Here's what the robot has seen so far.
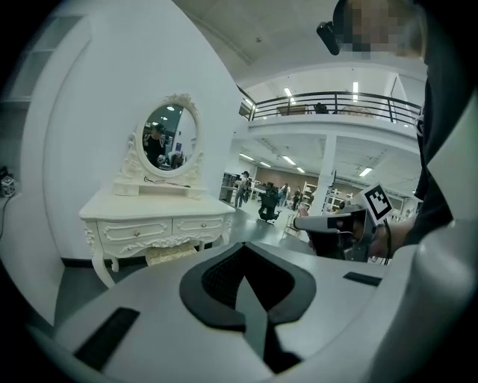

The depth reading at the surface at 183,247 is 75 cm.
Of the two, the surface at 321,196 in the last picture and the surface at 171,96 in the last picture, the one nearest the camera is the surface at 171,96 in the last picture.
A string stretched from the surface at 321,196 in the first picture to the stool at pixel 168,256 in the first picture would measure 245 cm.
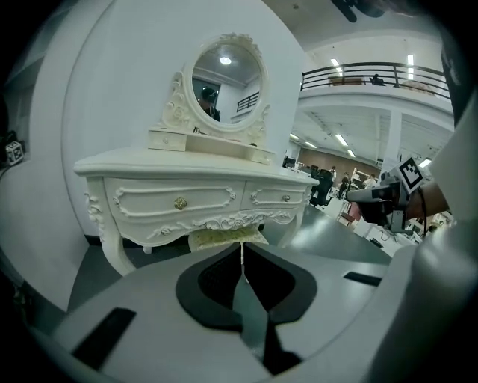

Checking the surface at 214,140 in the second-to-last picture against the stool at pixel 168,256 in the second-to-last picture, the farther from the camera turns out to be the surface at 214,140 in the second-to-last picture.
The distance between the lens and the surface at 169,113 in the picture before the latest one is 72 cm.
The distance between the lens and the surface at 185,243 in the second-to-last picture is 80 cm.
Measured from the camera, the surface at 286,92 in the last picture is 71 cm away.
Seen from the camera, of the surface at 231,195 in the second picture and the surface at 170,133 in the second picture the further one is the surface at 170,133 in the second picture.
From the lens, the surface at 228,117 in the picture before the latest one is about 112 cm away.
